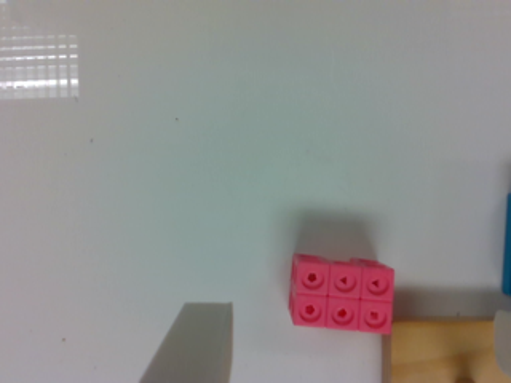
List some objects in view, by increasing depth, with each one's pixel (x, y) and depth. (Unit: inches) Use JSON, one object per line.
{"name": "pink cube block", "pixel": [310, 273], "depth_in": 11.7}
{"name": "pink cube block", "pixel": [345, 280], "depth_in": 11.7}
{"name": "pink cube block", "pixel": [342, 313], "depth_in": 11.7}
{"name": "pink cube block", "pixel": [377, 284], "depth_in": 11.7}
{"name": "pink cube block", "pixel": [305, 310], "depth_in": 11.7}
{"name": "pink cube block", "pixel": [376, 316], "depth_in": 11.8}

